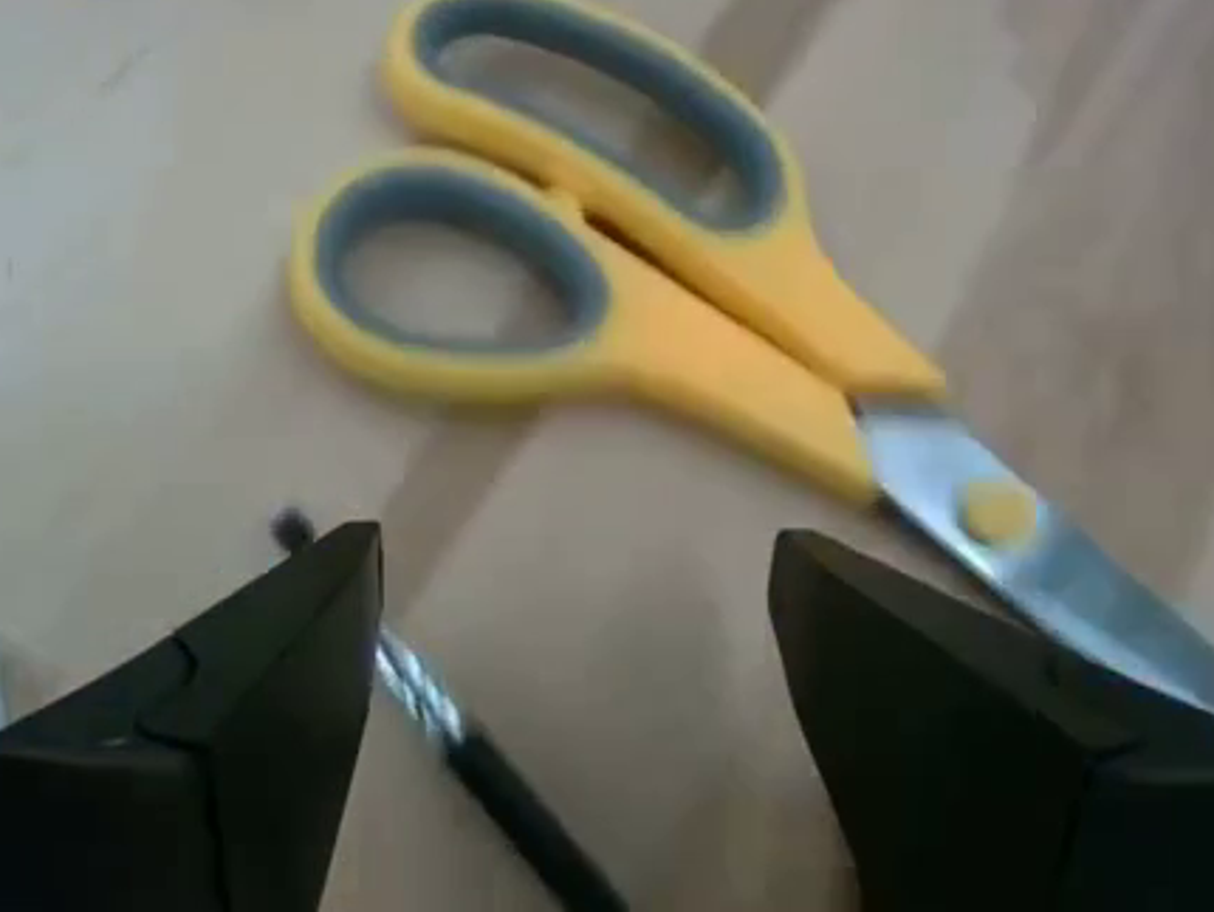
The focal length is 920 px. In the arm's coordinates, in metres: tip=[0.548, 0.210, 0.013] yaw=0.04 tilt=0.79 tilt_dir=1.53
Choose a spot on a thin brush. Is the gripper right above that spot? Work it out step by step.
Thin brush: at (492, 777)
Spot straight below the gripper: (562, 597)
Offset right in the image ≈ -0.010 m
Offset up in the image ≈ -0.023 m
Image right, in the arm's axes = (cos(yaw), sin(yaw)) = (cos(0.04), sin(0.04)) = (0.999, 0.040)
Image up, in the arm's axes = (-sin(yaw), cos(yaw)) = (-0.040, 0.999)
Move = offset right × image right + offset up × image up = -0.010 × (0.999, 0.040) + (-0.023) × (-0.040, 0.999) = (-0.009, -0.023) m
Goal = tip + move = (0.548, 0.210) + (-0.009, -0.023) = (0.539, 0.187) m
Distance to move = √((-0.009)² + (-0.023)²) = 0.025 m
Lined up (within 0.02 m)? 0.025 ≥ 0.02, so no
